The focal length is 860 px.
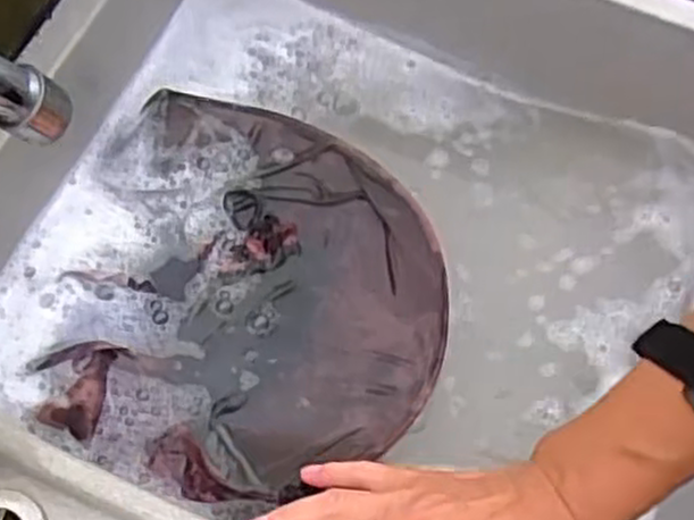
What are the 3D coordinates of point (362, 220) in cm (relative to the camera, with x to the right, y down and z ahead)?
(1.2, -3.1, 71.4)

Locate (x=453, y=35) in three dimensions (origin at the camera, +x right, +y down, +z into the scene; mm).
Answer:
(90, -195, 788)

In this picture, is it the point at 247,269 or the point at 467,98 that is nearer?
the point at 247,269

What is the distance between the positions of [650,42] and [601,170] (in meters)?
0.11

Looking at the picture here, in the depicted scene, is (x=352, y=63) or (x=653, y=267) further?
(x=352, y=63)

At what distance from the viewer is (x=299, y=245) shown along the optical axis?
690mm

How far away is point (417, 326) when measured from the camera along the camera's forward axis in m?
0.67

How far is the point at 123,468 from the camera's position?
1.882ft

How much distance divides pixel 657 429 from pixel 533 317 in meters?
0.29

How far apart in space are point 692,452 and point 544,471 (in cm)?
6.4

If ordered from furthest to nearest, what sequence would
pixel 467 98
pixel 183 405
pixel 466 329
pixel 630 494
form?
pixel 467 98 > pixel 466 329 > pixel 183 405 > pixel 630 494

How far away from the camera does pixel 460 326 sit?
67.0 cm

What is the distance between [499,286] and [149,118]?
0.31 meters

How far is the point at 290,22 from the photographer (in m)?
0.81

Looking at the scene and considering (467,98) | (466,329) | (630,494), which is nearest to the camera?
(630,494)

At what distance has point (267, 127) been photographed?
740 millimetres

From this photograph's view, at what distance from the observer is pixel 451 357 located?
0.66 metres

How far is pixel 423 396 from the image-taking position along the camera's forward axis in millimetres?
634

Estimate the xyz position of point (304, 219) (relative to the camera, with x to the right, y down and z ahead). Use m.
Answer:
(-0.035, -0.033, 0.709)

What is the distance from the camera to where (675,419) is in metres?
0.40

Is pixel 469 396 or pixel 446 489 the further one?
pixel 469 396

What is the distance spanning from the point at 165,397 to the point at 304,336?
4.63 inches

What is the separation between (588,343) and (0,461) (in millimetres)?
435
